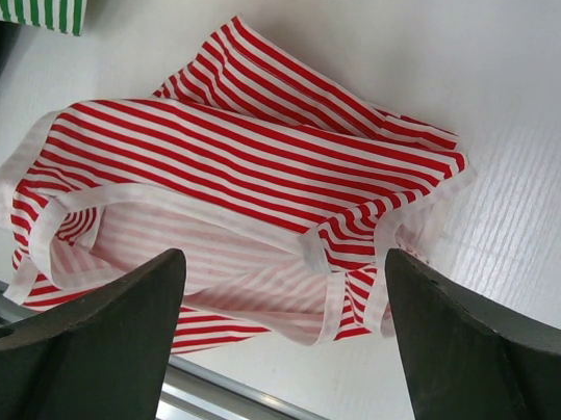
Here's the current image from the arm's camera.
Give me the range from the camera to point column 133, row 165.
26.8cm.

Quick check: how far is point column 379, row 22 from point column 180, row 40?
15.1cm.

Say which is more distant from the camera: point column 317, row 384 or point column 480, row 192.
Point column 317, row 384.

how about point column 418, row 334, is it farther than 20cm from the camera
No.

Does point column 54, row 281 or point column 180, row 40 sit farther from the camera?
Point column 180, row 40.

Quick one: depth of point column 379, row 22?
26.7cm.

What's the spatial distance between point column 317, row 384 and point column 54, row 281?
20.9cm.

